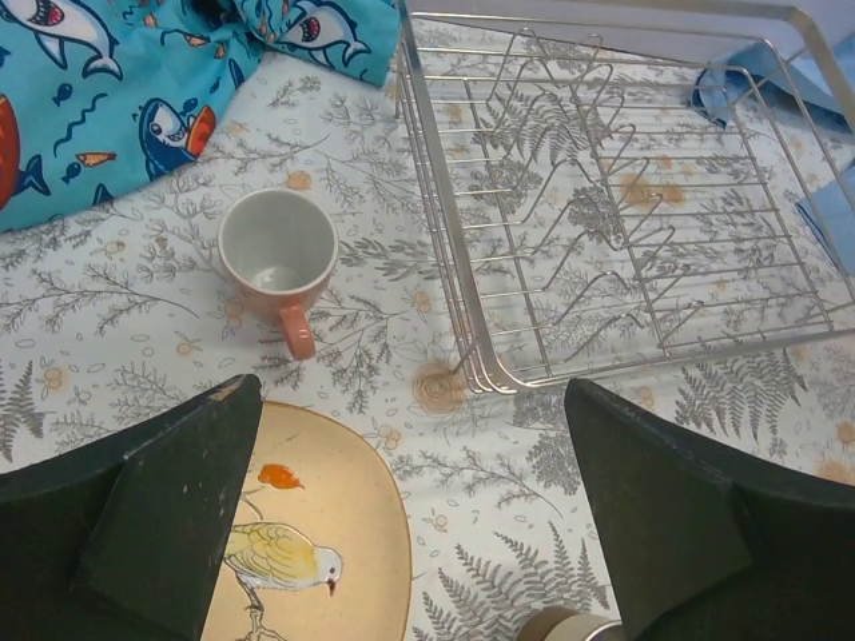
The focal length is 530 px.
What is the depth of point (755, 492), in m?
0.07
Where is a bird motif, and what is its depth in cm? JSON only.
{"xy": [269, 554], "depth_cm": 31.8}
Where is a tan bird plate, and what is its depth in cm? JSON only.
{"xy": [315, 564], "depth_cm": 32.3}
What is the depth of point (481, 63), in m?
0.51
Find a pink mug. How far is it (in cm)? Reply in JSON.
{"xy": [277, 239], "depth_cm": 35.3}
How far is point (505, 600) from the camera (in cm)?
35.2
